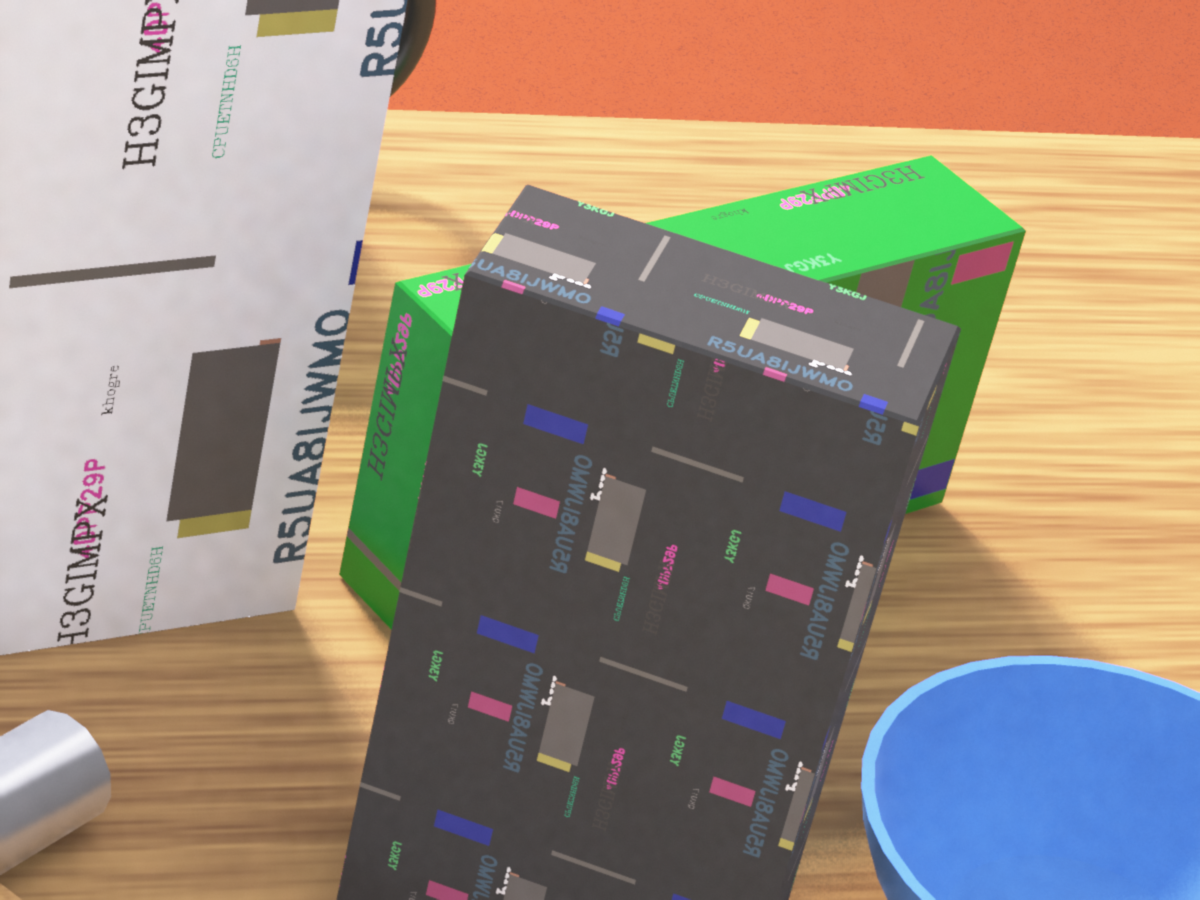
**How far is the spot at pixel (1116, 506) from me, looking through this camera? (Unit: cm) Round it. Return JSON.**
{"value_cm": 101}

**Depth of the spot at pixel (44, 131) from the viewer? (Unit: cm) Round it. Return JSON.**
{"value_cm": 78}

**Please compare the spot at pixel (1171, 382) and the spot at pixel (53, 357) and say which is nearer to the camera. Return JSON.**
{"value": "spot at pixel (53, 357)"}

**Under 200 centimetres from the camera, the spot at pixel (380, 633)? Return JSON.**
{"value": true}

